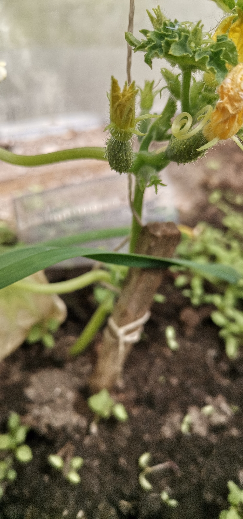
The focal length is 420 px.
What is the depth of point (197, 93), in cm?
24.4
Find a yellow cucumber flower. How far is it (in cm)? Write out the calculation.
Position in the image: (122, 125)
Edges: (119, 172), (125, 81)
Apparent size = √((125 - 119)² + (172 - 81)²) = 91 px
Real size ≈ 4.9 cm
Depth = focal length · real size / apparent size = 420 · 4.9 / 91 = 22.6 cm
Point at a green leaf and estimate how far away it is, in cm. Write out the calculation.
Position in the image: (188, 48)
Edges: (134, 41), (237, 58)
Apparent size = √((237 - 134)² + (58 - 41)²) = 104 px
Real size ≈ 5.3 cm
Depth = focal length · real size / apparent size = 420 · 5.3 / 104 = 21.4 cm
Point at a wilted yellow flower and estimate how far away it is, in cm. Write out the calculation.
Position in the image: (122, 110)
Edges: (122, 140), (125, 81)
Apparent size = √((125 - 122)² + (140 - 81)²) = 59 px
Real size ≈ 3.1 cm
Depth = focal length · real size / apparent size = 420 · 3.1 / 59 = 22.1 cm
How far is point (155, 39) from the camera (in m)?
0.215
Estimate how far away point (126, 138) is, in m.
0.233
